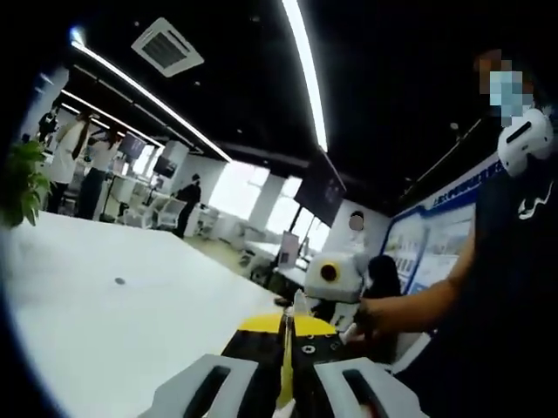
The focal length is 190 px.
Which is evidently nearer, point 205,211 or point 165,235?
point 165,235

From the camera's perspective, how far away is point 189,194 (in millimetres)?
3030

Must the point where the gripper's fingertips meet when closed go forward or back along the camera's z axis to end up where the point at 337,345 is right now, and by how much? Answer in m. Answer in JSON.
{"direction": "back", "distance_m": 0.057}

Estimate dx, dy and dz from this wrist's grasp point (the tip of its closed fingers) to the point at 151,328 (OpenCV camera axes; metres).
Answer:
(-0.328, 0.198, 0.175)

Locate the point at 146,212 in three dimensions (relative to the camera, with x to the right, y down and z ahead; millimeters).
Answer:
(-1980, -179, 2001)

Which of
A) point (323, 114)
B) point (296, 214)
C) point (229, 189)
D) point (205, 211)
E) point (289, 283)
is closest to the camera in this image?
point (289, 283)

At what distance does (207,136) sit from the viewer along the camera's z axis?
148.73 inches

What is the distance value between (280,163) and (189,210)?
91.29 inches

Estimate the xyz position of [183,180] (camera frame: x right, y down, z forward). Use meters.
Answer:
(-3.381, -1.457, 5.139)

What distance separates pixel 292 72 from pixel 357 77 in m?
0.799

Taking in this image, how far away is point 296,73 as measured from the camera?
166.6cm

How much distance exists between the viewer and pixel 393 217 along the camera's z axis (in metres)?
3.909

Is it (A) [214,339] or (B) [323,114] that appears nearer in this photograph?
(A) [214,339]

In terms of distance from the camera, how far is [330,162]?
1094 mm

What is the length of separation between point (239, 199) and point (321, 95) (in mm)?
3705

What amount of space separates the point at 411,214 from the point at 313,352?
3560 mm

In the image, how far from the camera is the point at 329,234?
421.9 cm

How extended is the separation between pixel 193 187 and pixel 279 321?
355.9 centimetres

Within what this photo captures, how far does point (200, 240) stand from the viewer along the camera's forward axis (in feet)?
12.288

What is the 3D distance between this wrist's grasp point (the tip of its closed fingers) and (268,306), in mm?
710

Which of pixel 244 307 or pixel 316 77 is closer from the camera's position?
pixel 244 307

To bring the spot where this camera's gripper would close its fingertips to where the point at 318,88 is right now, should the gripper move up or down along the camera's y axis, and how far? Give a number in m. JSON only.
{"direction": "up", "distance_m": 1.403}

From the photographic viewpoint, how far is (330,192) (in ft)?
4.007

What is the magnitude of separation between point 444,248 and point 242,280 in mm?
1921

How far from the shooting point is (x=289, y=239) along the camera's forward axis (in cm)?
116.9

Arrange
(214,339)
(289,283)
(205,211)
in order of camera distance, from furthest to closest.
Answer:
(205,211)
(289,283)
(214,339)

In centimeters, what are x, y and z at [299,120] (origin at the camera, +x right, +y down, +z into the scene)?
(18.4, -171.7, 265.6)
